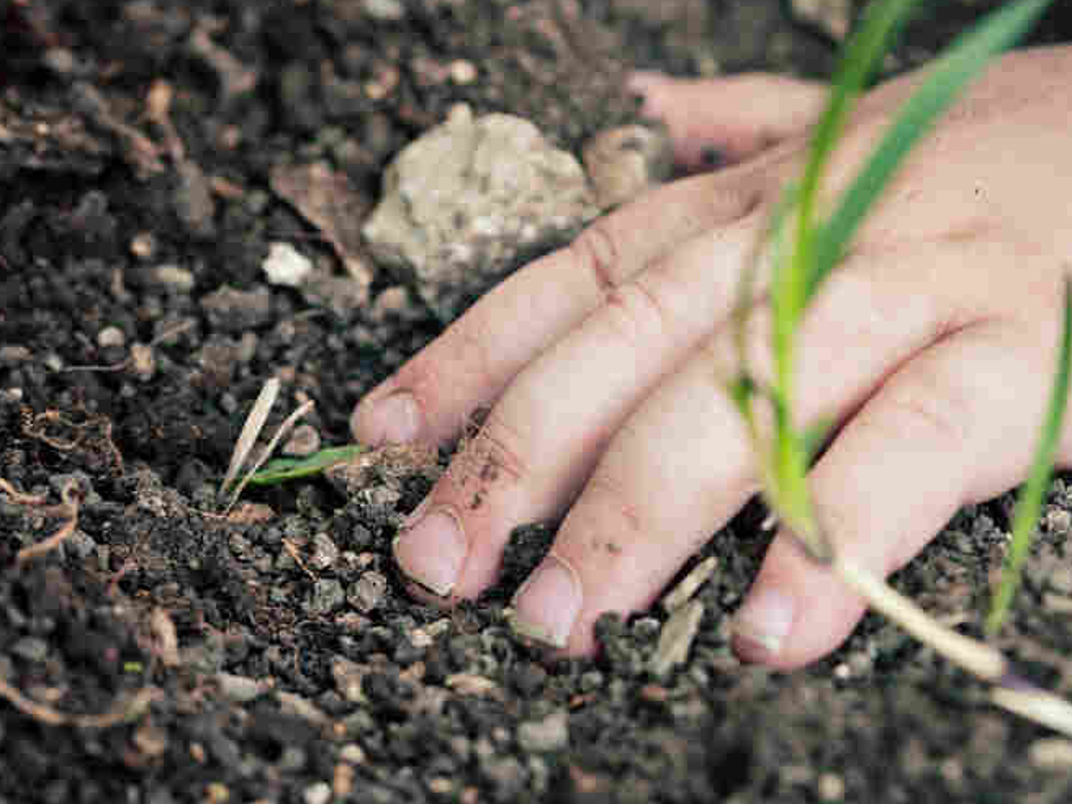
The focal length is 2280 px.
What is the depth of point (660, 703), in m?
0.240
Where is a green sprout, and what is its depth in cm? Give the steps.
Position in the image: (804, 275)
Endpoints: (869, 5), (902, 627)
Size in the image = sqrt((902 - 869)**2 + (627 - 5)**2) = 623 px
Physical size ~ 5.7 cm
Distance = focal length * physical size / size in the image = 2280 * 5.7 / 623 = 20.9 cm
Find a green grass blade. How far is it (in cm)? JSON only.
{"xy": [1040, 467], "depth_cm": 22.0}
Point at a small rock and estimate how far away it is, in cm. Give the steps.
Position in the image: (477, 203)
Endpoints: (373, 251), (578, 161)
Size in the image = sqrt((578 - 373)**2 + (251 - 161)**2) = 224 px
Physical size ~ 3.0 cm
Distance = focal length * physical size / size in the image = 2280 * 3.0 / 224 = 30.5 cm
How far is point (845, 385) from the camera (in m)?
0.267
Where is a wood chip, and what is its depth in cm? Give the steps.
Position in the image: (329, 212)
Endpoints: (293, 164), (375, 272)
Size in the image = sqrt((375 - 293)**2 + (272 - 164)**2) = 136 px
Physical size ~ 1.9 cm
Distance = focal length * physical size / size in the image = 2280 * 1.9 / 136 = 31.9 cm
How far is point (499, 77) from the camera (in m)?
0.331
